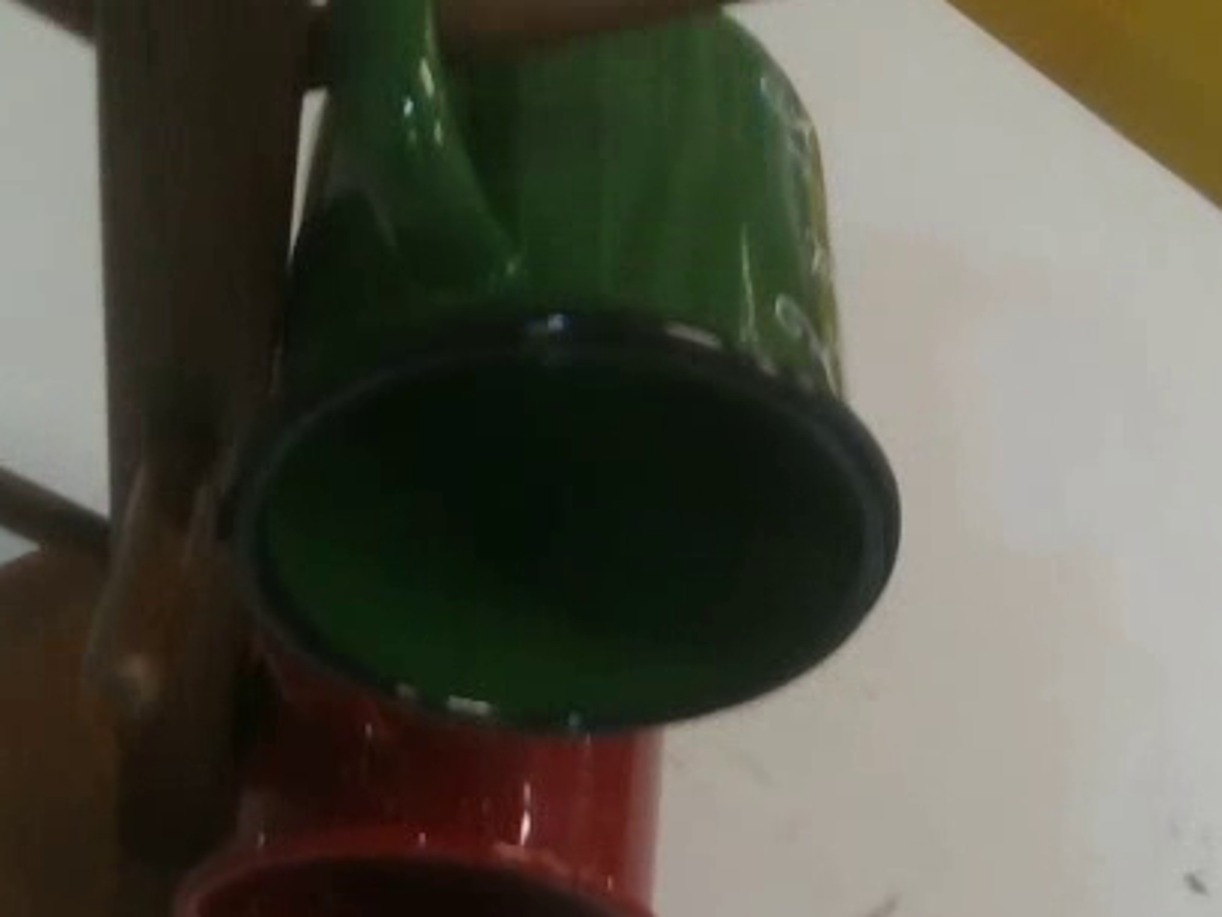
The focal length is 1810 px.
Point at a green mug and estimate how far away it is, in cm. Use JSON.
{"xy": [564, 489], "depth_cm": 29.9}
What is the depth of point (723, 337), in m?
0.213
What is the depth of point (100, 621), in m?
0.224
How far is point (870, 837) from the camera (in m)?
0.501
